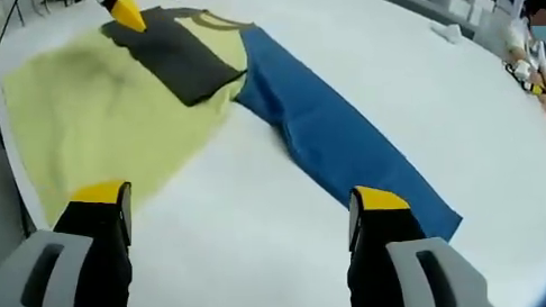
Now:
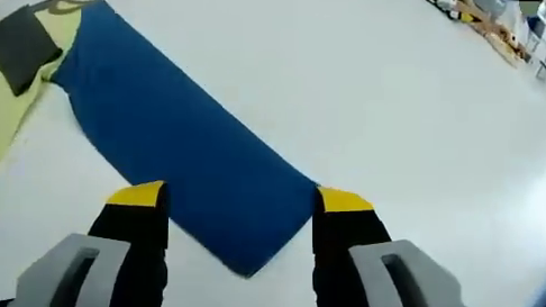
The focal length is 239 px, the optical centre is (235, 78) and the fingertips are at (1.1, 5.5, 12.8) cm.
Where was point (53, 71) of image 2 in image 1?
[237, 92]
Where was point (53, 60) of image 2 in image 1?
[234, 80]
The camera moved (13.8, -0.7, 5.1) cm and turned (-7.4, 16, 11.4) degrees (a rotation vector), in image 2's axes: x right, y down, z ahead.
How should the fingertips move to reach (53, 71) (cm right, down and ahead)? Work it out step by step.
In image 1: (237, 92)
Lens distortion: too large to triangulate
Depth ≈ 21.9 cm
Right of the camera ≈ -21.3 cm
Down from the camera ≈ -0.8 cm
Offset = (right, down, depth) - fingertips = (-21.3, -0.8, 21.9) - (1.1, 5.5, 12.8) = (-22.4, -6.3, 9.1) cm
Would the fingertips close on that exact spot? no
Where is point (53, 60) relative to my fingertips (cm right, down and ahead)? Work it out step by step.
In image 1: (234, 80)
Lens distortion: too large to triangulate
Depth ≈ 22.7 cm
Right of the camera ≈ -22.1 cm
Down from the camera ≈ -2.2 cm
Offset = (right, down, depth) - fingertips = (-22.1, -2.2, 22.7) - (1.1, 5.5, 12.8) = (-23.2, -7.7, 9.9) cm
Would the fingertips close on that exact spot? no
